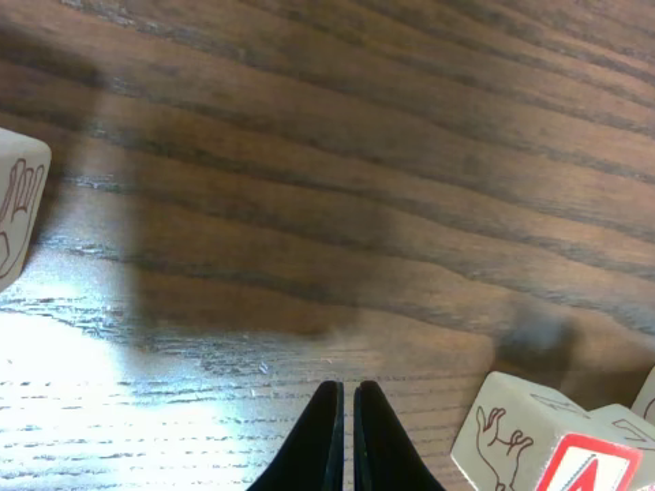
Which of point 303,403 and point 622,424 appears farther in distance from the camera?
point 622,424

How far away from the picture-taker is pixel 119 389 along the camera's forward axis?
0.101 metres

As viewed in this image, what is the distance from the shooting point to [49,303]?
9.3 centimetres

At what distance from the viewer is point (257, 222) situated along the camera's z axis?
0.100m

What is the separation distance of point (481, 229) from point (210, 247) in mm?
69

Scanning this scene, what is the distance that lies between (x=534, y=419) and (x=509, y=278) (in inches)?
1.45

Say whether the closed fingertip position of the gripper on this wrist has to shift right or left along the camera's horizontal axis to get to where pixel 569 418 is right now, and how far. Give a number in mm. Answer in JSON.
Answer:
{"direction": "right", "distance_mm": 59}

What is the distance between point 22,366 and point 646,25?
0.570 feet

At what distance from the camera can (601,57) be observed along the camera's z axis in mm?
114

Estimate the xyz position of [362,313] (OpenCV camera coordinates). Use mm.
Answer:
(9, 17, 113)

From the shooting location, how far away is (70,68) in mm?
85

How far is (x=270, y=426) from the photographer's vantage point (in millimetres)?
113

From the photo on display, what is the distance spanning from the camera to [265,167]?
9.8 cm

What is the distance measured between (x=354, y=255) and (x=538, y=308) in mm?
61

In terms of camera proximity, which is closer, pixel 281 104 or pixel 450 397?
pixel 281 104

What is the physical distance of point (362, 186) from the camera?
10.5cm

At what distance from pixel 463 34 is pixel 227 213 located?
69mm

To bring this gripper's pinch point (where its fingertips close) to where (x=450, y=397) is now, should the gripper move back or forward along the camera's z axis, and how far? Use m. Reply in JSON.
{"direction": "forward", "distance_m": 0.031}

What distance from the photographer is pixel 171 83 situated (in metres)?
0.090

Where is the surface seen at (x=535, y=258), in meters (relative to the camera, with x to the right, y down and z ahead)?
(0.059, 0.004, 0.123)

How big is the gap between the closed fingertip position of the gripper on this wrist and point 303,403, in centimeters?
2.2

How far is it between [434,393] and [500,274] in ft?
0.125

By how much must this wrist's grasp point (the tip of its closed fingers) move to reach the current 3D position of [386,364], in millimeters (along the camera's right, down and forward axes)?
(13, -2, 23)

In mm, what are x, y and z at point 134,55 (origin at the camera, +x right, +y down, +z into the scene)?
(-37, -37, 87)

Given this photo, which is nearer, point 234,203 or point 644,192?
point 234,203
